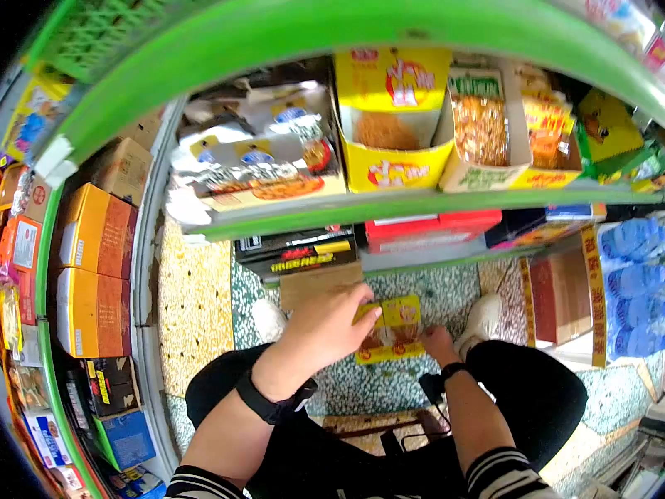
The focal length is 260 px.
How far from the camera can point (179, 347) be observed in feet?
2.61

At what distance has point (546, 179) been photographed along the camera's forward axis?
249 millimetres

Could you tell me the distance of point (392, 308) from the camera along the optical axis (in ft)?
2.31

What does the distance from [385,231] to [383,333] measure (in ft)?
1.20

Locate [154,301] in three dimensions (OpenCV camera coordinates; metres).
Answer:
(-0.715, 0.203, 0.826)

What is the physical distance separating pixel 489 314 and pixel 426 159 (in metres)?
0.59

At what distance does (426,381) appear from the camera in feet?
1.42

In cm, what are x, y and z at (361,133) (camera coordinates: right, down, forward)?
(3.0, -13.0, 26.3)

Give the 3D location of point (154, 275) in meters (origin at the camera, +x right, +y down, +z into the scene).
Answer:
(-0.706, 0.101, 0.825)

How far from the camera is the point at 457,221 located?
0.41 m

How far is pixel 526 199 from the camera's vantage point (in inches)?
12.09

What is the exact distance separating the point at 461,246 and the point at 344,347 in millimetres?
453

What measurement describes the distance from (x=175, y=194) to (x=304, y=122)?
217mm

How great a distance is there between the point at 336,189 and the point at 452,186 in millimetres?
145

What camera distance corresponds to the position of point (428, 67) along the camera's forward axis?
7.37 inches

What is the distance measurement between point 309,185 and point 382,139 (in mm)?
100

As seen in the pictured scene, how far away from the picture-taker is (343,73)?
0.21m

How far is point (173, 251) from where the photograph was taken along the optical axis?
878 millimetres
